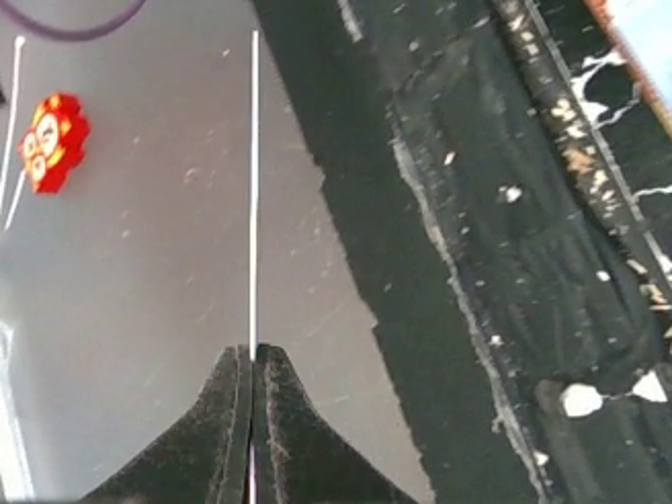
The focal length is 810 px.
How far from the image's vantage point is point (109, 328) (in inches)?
22.01

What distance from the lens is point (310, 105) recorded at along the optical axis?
1.418ft

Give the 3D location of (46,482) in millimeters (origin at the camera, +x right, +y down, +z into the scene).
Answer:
(-231, 184, 620)

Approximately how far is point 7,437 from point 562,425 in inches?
19.74

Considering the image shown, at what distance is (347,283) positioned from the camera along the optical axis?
0.415 metres

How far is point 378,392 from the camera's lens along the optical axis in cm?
40.2

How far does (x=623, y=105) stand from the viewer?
325 millimetres

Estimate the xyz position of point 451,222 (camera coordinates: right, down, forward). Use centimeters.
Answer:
(5.3, -1.4, 37.9)

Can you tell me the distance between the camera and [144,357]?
53.1 cm

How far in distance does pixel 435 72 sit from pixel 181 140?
0.190 m

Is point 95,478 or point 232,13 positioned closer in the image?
point 232,13

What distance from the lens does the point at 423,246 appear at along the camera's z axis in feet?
1.262

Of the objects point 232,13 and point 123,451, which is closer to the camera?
point 232,13

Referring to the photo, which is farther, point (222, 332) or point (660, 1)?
point (222, 332)

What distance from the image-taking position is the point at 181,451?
0.296 feet

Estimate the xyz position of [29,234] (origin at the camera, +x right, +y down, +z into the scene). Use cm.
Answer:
(-25.0, -1.4, 63.6)

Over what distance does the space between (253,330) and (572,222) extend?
0.193m

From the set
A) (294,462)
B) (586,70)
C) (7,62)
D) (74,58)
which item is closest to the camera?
(294,462)

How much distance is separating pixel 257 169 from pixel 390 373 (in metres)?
0.143

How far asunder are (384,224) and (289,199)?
0.066 m

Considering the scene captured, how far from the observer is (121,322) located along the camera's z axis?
0.549m

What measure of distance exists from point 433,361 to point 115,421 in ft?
0.900

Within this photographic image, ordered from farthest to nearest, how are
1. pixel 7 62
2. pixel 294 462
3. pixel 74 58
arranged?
pixel 7 62
pixel 74 58
pixel 294 462
